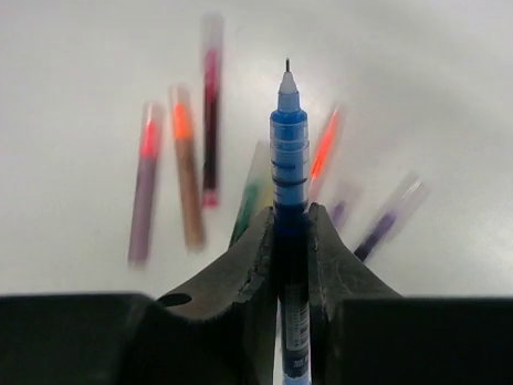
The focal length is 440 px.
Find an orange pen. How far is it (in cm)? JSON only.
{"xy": [194, 230], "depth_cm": 30.1}
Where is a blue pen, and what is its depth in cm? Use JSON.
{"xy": [288, 122], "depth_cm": 11.0}
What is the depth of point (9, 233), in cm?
33.5
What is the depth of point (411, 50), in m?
0.283
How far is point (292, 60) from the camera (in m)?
0.301
